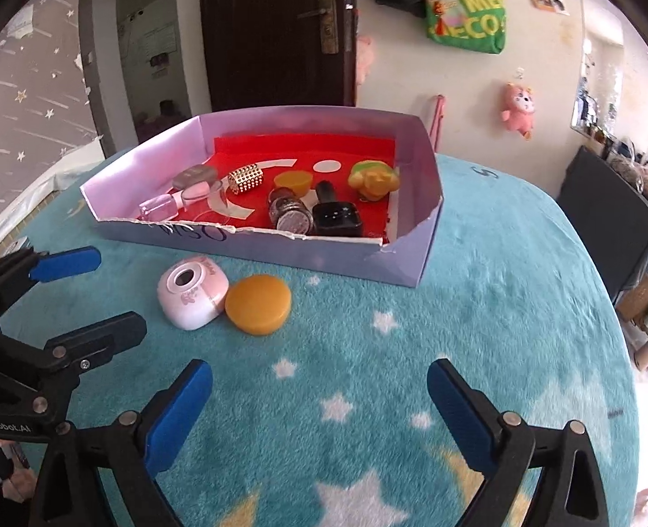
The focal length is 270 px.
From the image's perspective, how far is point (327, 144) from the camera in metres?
0.317

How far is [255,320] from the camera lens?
0.445 ft

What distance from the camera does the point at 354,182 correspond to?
0.229m

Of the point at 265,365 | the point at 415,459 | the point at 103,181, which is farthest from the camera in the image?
the point at 103,181

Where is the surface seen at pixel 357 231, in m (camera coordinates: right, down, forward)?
(0.023, -0.022, 0.185)

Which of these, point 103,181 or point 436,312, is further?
point 103,181

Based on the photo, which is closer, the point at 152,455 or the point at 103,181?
the point at 152,455

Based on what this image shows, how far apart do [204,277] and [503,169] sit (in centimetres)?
137.9

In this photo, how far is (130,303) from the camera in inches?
6.40

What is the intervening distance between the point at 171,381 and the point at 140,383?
23 millimetres

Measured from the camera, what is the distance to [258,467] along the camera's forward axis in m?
0.093

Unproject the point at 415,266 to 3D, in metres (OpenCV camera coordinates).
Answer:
(0.055, 0.001, 0.156)

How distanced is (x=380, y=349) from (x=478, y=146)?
4.174ft

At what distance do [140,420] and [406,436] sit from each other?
0.110 metres

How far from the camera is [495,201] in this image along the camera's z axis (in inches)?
10.38

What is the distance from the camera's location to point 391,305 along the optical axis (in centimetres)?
16.0

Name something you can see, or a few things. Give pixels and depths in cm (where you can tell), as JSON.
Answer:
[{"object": "lilac cardboard box", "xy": [406, 253], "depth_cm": 14.7}, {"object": "pink plush toy", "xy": [517, 109], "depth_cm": 77.3}, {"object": "teal star-patterned blanket", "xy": [473, 332], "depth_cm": 14.2}, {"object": "orange disc", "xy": [259, 303], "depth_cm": 14.3}, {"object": "dark door", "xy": [274, 36]}, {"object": "pale pink rounded case", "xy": [192, 297], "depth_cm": 13.8}]

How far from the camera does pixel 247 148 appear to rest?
1.114 ft
